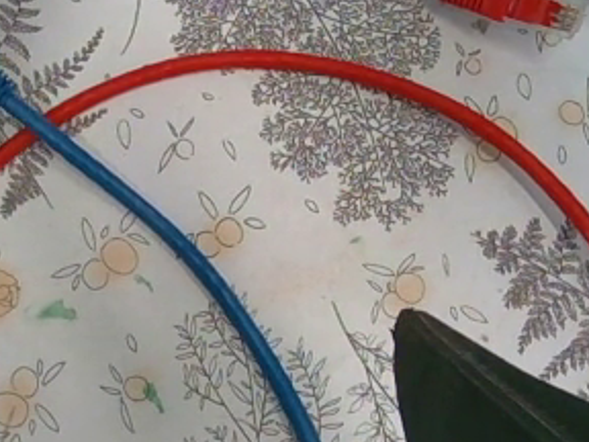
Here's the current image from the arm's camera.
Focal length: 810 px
What's the z-distance of pixel [207, 391] from the camera?
Answer: 0.257 metres.
From the camera, how far is pixel [322, 402]?
Answer: 0.259 metres.
What distance separates pixel [549, 56] from the camera?
Answer: 0.280 metres.
Is distance camera to pixel [287, 48] smaller than 0.6 metres? Write 1 for yes and 0 for no.
Answer: 1
distance from camera to pixel [405, 234]?
Answer: 0.268 metres.
Quick check: how far is pixel [207, 391] from pixel [33, 226]?
Answer: 0.079 metres.
From the camera, how far is pixel [33, 226]?
Answer: 0.259 metres.
